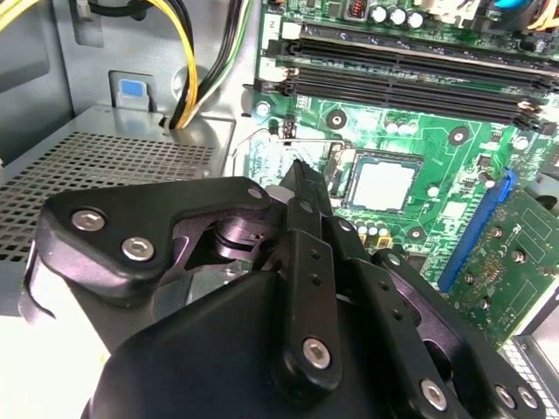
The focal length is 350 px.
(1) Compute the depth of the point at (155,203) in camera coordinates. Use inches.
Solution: About 3.4 in.
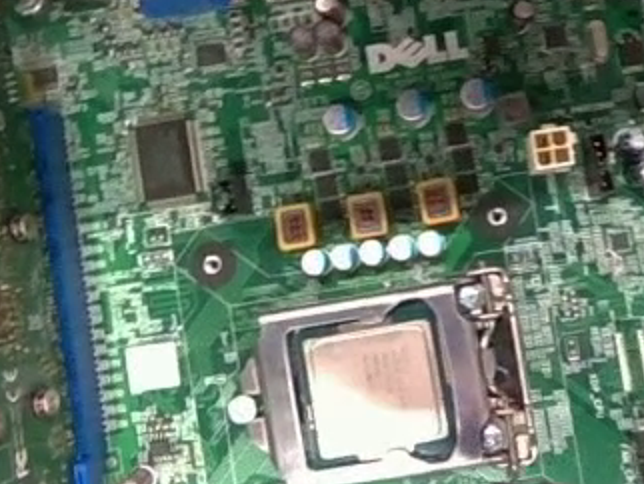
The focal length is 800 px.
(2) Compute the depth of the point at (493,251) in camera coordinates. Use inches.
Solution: About 8.0 in.
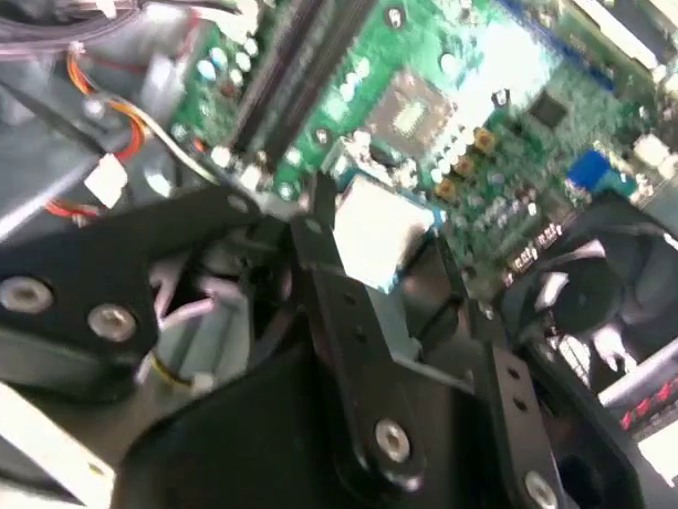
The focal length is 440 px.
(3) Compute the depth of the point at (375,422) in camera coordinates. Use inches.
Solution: About 2.6 in.
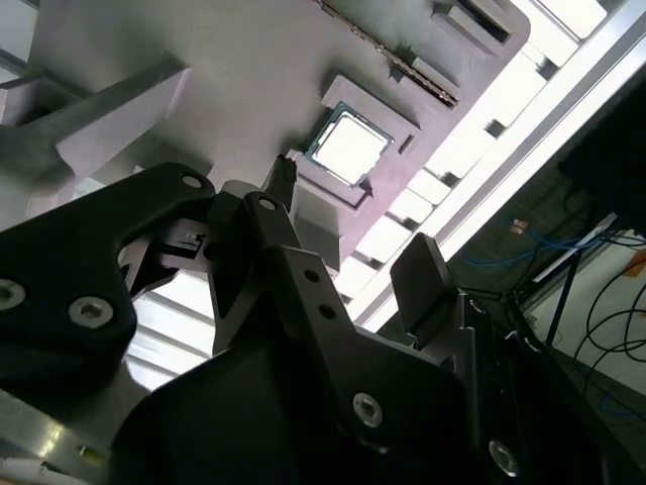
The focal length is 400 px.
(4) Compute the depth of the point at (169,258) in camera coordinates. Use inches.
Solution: About 4.0 in.
